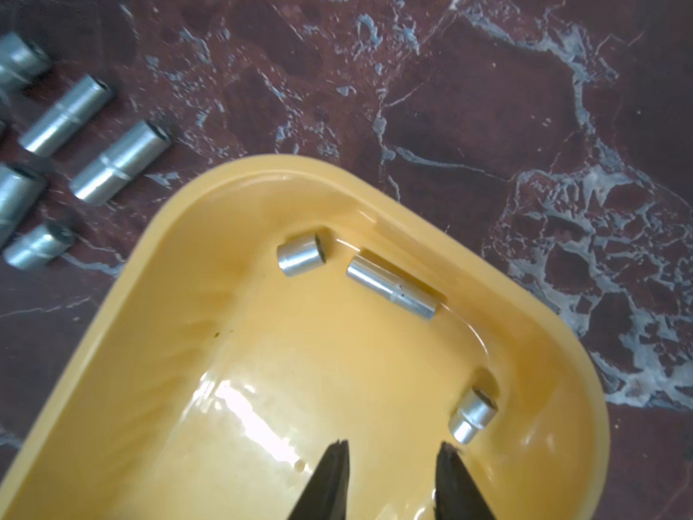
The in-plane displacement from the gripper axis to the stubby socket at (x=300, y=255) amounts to 2 inches left and 1 inch up.
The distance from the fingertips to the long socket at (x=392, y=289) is 3 inches.
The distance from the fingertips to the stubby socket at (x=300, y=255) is 4 inches.
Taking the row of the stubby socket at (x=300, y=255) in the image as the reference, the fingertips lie below it.
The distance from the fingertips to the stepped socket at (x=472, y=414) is 3 inches.
